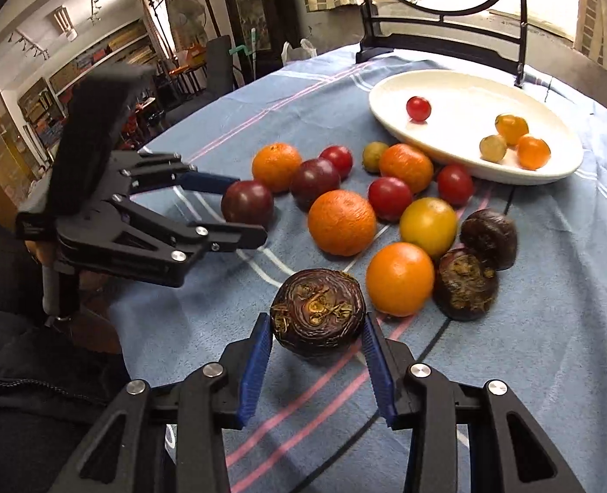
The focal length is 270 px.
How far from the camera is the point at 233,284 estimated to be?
0.18m

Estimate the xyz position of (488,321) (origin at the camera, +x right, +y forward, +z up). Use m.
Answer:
(0.107, 0.123, -0.043)

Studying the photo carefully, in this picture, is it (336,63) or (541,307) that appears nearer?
(541,307)

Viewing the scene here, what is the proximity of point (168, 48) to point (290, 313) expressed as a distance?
4.27 metres

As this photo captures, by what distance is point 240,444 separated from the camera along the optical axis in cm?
10.5

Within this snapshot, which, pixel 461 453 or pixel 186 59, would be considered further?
pixel 186 59

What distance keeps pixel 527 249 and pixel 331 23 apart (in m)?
1.65

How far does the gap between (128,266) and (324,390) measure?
121 mm

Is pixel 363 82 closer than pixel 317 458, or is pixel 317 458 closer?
pixel 317 458

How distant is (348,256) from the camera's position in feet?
0.57

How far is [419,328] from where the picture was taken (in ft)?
0.43

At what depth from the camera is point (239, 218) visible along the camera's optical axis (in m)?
0.19

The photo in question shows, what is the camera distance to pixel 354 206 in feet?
0.53

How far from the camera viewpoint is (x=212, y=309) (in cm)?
16.5

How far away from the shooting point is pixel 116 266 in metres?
0.12

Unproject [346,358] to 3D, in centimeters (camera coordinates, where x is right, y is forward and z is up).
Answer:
(2.2, 13.3, -6.0)

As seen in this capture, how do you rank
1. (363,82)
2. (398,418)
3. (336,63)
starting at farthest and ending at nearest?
(336,63), (363,82), (398,418)

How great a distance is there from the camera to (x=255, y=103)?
0.40 m

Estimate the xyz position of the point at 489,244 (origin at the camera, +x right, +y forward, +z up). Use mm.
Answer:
(105, 124, 2)

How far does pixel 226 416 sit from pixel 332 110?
1.138 ft

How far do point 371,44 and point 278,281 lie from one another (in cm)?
59.7

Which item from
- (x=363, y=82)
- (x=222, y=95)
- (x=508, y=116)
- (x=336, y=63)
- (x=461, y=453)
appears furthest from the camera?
(x=222, y=95)

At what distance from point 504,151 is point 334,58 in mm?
488
